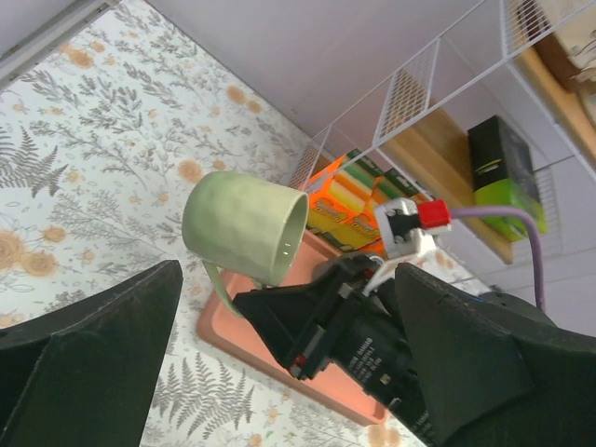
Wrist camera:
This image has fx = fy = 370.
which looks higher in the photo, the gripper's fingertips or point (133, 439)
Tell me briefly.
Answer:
In the photo, the gripper's fingertips appear higher than point (133, 439).
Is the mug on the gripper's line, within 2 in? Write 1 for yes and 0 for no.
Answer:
0
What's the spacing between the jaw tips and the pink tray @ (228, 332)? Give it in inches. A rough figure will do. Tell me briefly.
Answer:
Close to 15 in.
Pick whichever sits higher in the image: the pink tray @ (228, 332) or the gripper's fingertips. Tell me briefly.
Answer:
The gripper's fingertips are higher in the image.
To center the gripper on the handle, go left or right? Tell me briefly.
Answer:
Easy: left.
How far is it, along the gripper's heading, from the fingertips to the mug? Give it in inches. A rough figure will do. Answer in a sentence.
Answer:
The mug is 4 in ahead.
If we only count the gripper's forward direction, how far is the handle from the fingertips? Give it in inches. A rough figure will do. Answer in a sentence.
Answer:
I'd say 3 in.
